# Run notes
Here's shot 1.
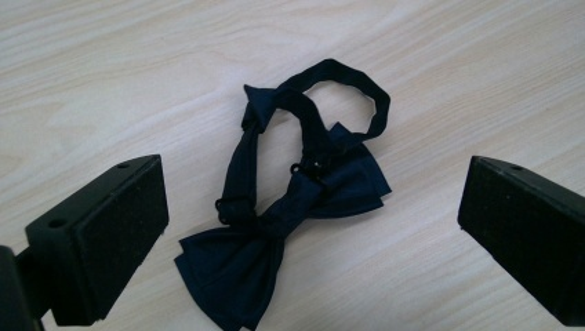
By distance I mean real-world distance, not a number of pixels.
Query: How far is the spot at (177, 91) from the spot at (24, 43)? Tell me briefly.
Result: Roughly 94 millimeters.
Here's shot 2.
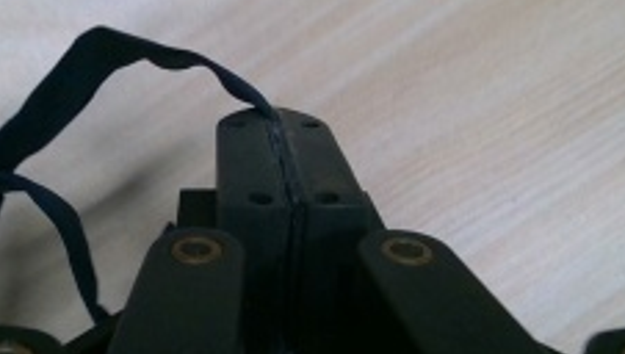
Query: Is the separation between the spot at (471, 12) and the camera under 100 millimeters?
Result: No
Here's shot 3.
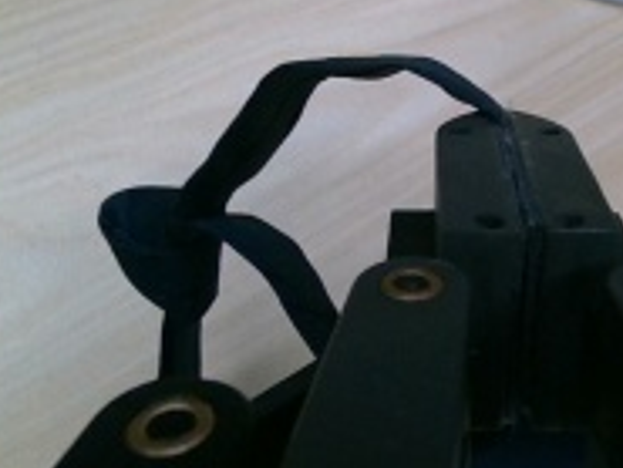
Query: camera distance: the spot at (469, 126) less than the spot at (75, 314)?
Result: Yes
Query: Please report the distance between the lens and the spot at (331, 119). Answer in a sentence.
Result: The depth is 223 millimeters.
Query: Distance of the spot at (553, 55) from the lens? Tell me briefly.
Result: 230 millimeters.
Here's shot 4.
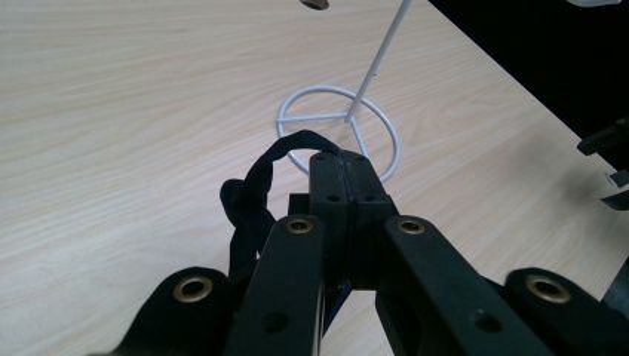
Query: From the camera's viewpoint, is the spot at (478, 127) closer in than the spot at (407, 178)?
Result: No
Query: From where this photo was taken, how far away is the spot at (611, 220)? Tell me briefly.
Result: Close to 409 millimeters.
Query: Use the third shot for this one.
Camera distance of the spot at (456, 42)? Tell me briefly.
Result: Approximately 231 millimeters.
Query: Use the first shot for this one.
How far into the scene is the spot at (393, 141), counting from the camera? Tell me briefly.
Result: 174 millimeters from the camera.
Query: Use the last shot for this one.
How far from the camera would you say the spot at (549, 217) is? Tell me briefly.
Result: About 378 millimeters from the camera.
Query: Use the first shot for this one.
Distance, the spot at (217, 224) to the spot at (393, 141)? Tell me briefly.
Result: About 110 millimeters, straight-line.
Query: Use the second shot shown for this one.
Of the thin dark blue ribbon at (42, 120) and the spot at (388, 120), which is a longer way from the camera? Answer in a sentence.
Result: The spot at (388, 120) is the more distant one.
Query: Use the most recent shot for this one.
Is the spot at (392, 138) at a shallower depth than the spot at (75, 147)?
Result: No
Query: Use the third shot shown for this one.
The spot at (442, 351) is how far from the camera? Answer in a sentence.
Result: The camera is 67 millimeters from the spot at (442, 351).
